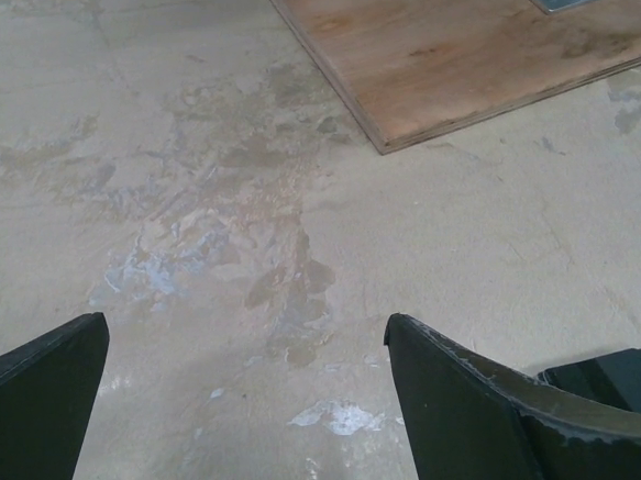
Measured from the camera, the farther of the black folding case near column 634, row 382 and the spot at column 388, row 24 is the spot at column 388, row 24.
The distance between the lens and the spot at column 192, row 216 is twenty-six centimetres.
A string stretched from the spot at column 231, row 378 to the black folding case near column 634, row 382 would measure eighteen centimetres.
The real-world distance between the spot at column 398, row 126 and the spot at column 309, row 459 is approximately nineteen centimetres.
